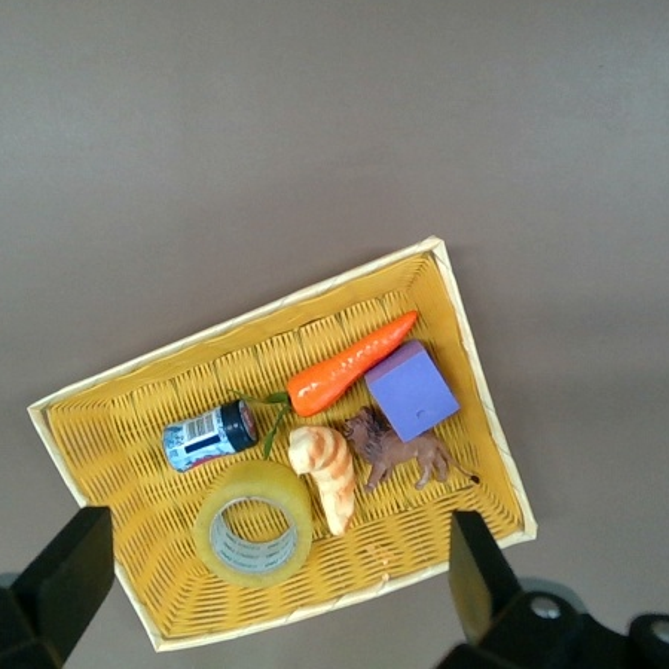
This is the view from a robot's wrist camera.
Relative to the camera, the yellow basket sits at a depth of 0.559 m.
In reality, the tape is 0.109 m wide.
